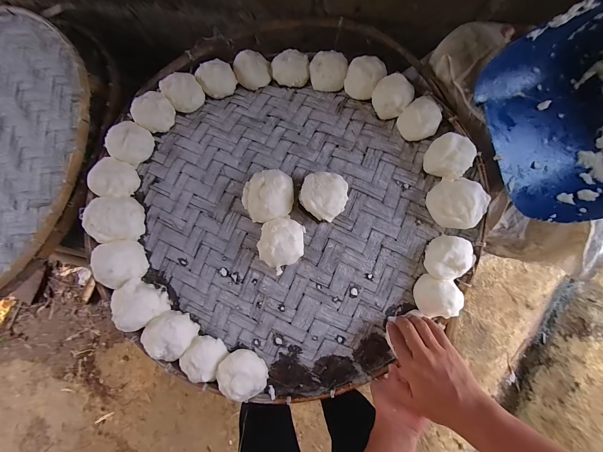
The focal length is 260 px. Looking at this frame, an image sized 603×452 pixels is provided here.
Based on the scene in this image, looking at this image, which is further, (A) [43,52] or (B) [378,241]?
(A) [43,52]

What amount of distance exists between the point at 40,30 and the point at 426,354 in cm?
103.5

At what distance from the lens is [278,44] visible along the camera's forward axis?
0.64 m

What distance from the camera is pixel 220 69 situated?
528mm

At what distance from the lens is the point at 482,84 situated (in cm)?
43.0

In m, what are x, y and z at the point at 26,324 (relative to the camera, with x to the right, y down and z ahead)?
(-1.226, 0.439, 1.160)

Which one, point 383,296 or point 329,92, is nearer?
point 383,296

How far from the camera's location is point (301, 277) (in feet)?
1.50

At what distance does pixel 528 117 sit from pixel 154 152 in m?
0.69

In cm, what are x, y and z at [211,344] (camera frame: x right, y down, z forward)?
(-16.1, 21.2, 46.4)

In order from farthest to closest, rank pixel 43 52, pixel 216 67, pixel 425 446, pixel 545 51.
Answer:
pixel 425 446
pixel 43 52
pixel 216 67
pixel 545 51

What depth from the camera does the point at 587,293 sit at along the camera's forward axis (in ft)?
3.46

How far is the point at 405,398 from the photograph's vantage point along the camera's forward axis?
1.229ft

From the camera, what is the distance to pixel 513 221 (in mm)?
497

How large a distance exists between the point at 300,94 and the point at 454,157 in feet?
1.11

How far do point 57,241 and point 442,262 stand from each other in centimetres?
72.0

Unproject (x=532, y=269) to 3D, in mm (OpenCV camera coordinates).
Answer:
(908, 169, 1021)

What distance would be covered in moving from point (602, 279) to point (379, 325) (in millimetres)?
1221

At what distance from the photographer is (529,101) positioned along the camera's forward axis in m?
0.44

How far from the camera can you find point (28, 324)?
1.17 metres

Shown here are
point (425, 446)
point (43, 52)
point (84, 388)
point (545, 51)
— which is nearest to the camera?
point (545, 51)

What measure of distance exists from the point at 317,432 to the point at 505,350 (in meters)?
0.81

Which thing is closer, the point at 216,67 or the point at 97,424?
the point at 216,67
